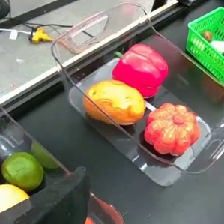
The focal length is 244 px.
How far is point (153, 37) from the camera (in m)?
0.398
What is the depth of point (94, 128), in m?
0.387
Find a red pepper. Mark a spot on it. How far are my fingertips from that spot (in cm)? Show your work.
Where the fingertips would meet: pixel (160, 178), depth ≈ 11.0 cm
Red pepper: pixel (141, 69), depth ≈ 36.7 cm
Forward = object depth − fingertip depth = 36.7 − 11.0 = 25.7 cm
Right of the fingertips ≈ -0.5 cm
Down from the fingertips ≈ -12.0 cm
Distance = √(forward² + right² + down²) = √(25.7² + (-0.5)² + (-12.0)²) = 28.4 cm
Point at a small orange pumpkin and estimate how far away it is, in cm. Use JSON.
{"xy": [172, 129], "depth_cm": 34.0}
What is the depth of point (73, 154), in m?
0.362
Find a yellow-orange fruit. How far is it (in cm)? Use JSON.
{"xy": [114, 103], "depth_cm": 34.5}
